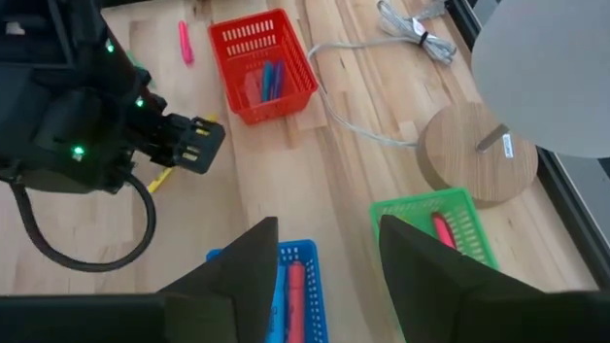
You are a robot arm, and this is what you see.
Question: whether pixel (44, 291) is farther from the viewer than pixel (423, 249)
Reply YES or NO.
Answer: YES

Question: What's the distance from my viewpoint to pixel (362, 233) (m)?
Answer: 0.387 m

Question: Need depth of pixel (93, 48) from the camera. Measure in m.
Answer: 0.199 m

